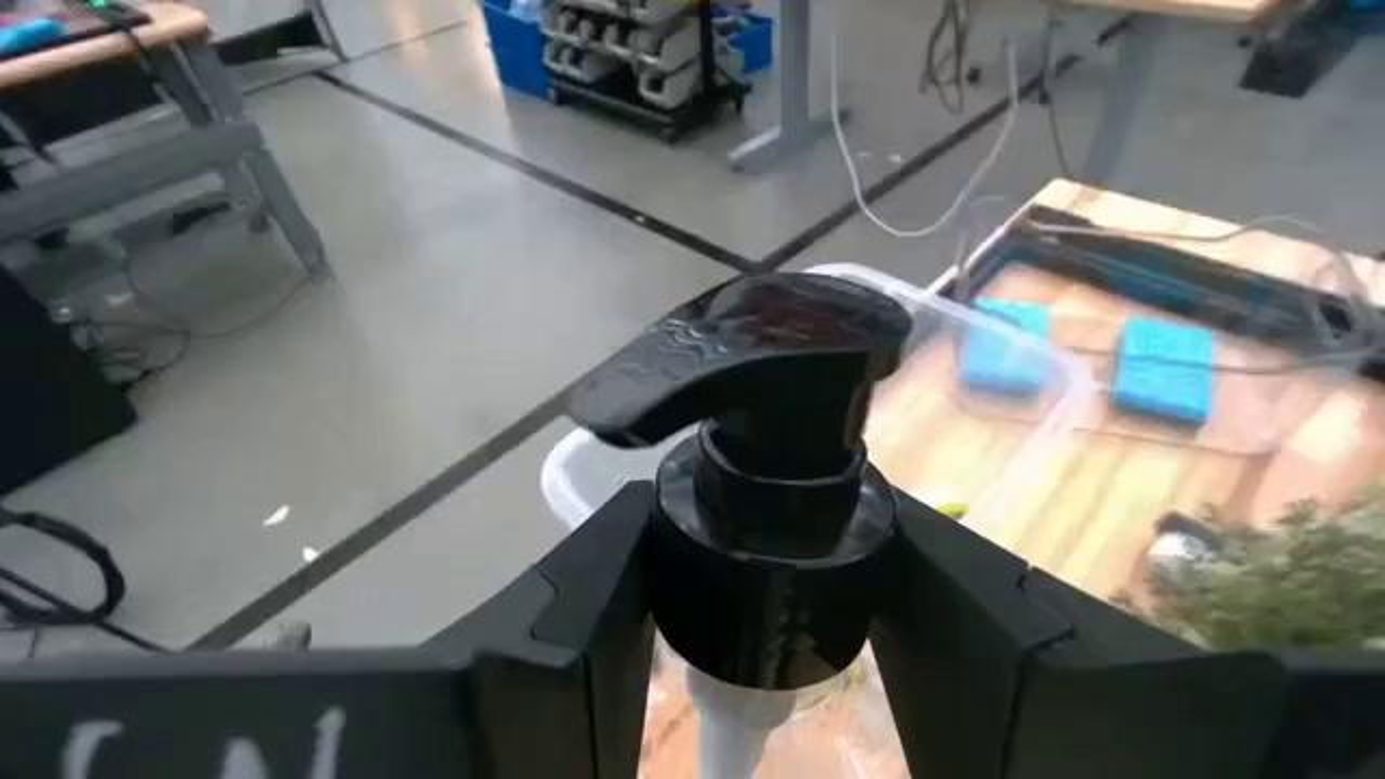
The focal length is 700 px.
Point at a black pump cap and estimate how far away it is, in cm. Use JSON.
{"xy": [767, 355], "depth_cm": 7.3}
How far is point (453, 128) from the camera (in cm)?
326.2
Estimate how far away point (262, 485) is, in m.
1.733
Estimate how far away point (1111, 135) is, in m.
2.050
